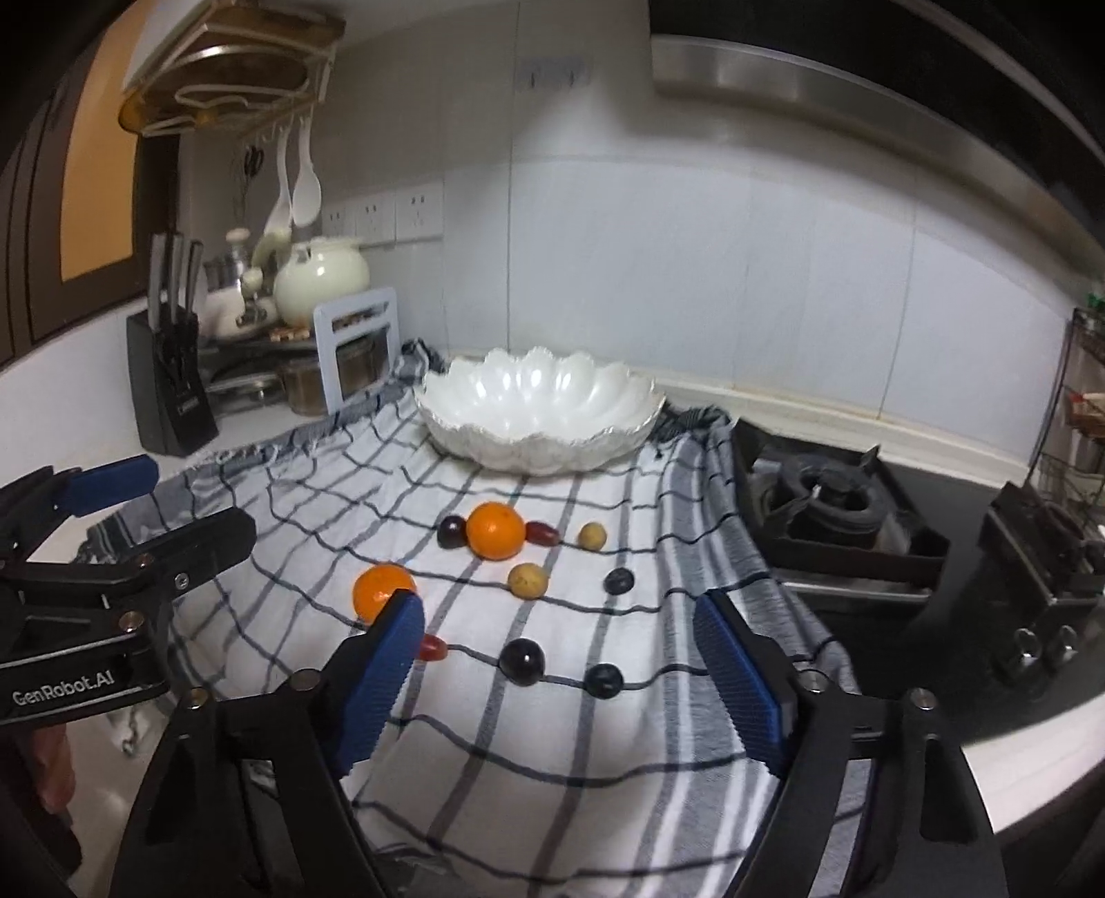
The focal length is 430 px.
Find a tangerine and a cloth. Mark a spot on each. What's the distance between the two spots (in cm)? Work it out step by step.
Tangerine: pixel (496, 528), depth ≈ 31.2 cm
Cloth: pixel (546, 790), depth ≈ 17.3 cm
Difference across the image ≈ 12.7 cm
Depth difference = 31.2 - 17.3 = 13.9 cm
Distance = sqrt(difference across the image^2 + depth difference^2) = sqrt(12.7^2 + 13.9^2) = 18.8 cm
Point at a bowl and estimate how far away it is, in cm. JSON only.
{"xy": [539, 413], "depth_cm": 55.6}
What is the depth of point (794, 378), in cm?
53.9
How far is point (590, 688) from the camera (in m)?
0.226
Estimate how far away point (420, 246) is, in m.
0.572
